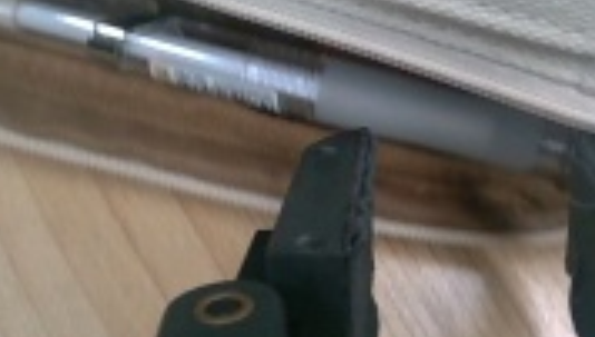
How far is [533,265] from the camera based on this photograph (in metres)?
0.130

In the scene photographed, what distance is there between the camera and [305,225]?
0.077 metres

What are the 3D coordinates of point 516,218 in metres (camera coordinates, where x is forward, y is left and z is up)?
(0.132, -0.041, -0.009)

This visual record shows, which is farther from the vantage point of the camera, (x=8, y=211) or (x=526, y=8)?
(x=8, y=211)

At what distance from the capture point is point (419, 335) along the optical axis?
5.04 inches

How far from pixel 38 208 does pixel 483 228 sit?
83mm

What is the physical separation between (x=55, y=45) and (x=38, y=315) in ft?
0.159

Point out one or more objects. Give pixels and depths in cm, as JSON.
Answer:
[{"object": "grey pen", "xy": [255, 75], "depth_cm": 12.6}]

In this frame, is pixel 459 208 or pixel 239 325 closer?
pixel 239 325

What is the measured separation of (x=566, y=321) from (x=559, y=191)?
0.024 m

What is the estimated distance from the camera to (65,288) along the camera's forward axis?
5.43 inches

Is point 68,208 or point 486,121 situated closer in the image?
point 486,121

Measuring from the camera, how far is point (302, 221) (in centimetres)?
7.8

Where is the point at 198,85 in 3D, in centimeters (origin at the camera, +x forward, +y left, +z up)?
(13.4, 1.7, 1.5)

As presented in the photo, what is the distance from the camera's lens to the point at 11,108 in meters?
0.147

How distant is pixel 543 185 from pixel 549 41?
39mm

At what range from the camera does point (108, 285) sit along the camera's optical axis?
0.450 feet

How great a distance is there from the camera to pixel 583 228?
0.087m
